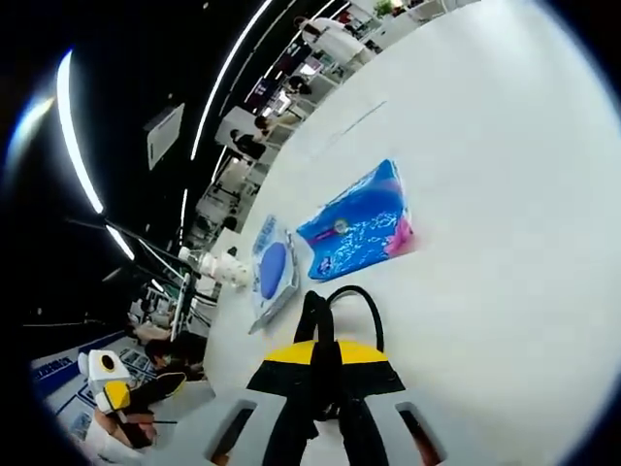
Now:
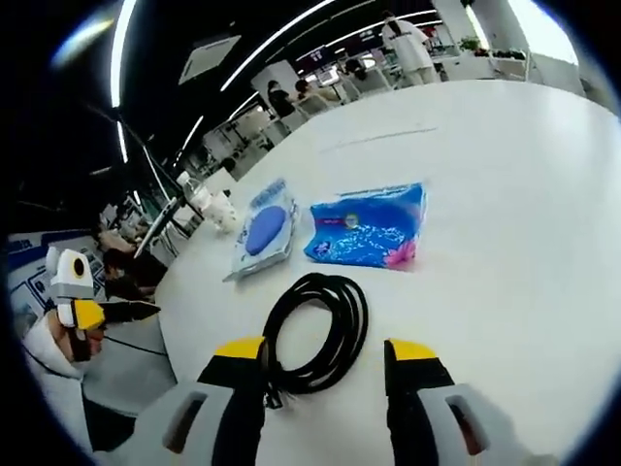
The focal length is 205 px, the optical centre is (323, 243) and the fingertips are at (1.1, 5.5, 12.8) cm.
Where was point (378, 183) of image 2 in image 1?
[354, 178]
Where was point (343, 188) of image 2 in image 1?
[326, 198]
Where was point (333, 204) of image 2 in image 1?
[317, 218]
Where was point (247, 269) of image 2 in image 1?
[266, 314]
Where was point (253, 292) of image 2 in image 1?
[278, 334]
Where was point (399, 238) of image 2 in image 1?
[391, 221]
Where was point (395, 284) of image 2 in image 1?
[401, 271]
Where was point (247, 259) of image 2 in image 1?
[265, 304]
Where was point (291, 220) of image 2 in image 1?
[290, 251]
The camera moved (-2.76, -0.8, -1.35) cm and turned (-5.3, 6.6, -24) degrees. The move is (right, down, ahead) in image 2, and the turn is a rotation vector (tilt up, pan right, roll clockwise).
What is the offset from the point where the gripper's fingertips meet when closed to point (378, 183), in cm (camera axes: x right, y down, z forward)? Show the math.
Same point in image 1: (354, 178)
Lens distortion: small
With the camera's turn undone = (354, 178) rotated by (5.3, -6.6, 24) degrees = (359, 172)
Parallax in x = 359 - 378 = -19 px
Pixels from centre = 359 - 323 = 36 px
Depth = (focal length · move right - pixels from centre · move ahead) / parallax = (205 · (-2.76) - 36 · (-1.35)) / (-19) = (-565.8 - (-48.6)) / (-19) = -517.2 / (-19) = 27.2 cm
Right of the camera ≈ 7.8 cm
Down from the camera ≈ -8.4 cm
Offset = (right, down, depth) - fingertips = (7.8, -8.4, 27.2) - (1.1, 5.5, 12.8) = (6.7, -13.9, 14.4) cm
Is that point where the fingertips would close? no
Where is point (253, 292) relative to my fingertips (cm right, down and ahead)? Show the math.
Same point in image 1: (278, 334)
Lens distortion: too large to triangulate
Estimated depth ≈ 24.3 cm
Right of the camera ≈ -8.8 cm
Down from the camera ≈ 6.2 cm
Offset = (right, down, depth) - fingertips = (-8.8, 6.2, 24.3) - (1.1, 5.5, 12.8) = (-9.9, 0.7, 11.5) cm
Is that point where the fingertips would close? no
